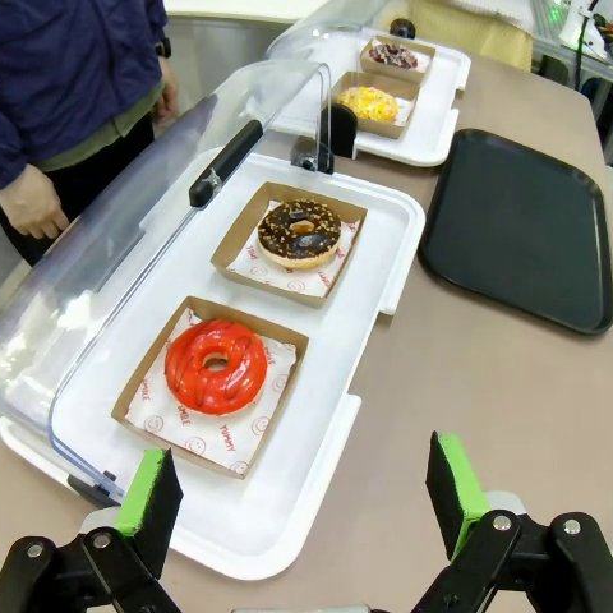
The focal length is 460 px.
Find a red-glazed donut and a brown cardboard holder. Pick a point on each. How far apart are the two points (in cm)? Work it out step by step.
Red-glazed donut: at (211, 392), depth ~ 39.0 cm
Brown cardboard holder: at (208, 309), depth ~ 44.9 cm
Difference in the image plane ~ 7.5 cm
Depth difference = 44.9 - 39.0 = 5.9 cm
Straight-line distance = sqrt(difference in the image plane**2 + depth difference**2) = sqrt(7.5**2 + 5.9**2) = 9.5 cm
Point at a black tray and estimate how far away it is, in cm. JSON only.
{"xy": [515, 235], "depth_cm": 53.5}
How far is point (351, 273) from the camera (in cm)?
49.9
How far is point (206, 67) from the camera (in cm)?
127.9
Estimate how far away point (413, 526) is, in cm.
35.8
